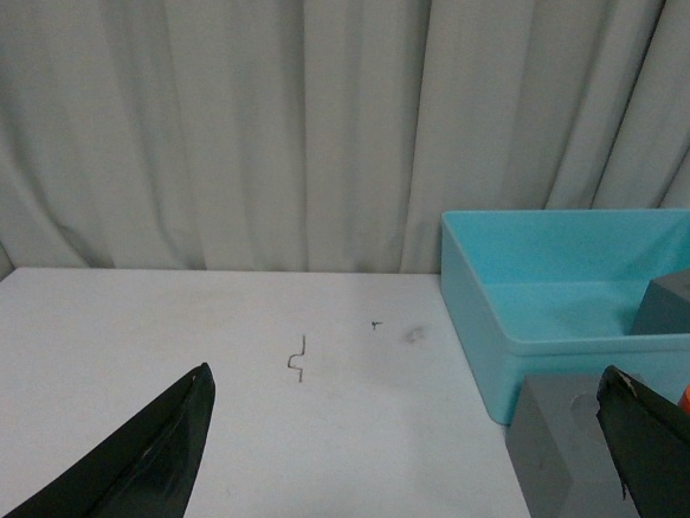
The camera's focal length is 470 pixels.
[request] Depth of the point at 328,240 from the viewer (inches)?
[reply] approximately 23.1 in
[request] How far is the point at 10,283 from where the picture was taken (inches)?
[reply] approximately 23.4 in
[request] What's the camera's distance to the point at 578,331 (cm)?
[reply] approximately 51.3 cm
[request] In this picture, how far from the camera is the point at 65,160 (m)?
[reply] approximately 0.538 m
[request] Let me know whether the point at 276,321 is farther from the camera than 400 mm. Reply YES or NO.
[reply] YES
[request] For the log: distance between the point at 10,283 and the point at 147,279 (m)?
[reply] approximately 0.169 m
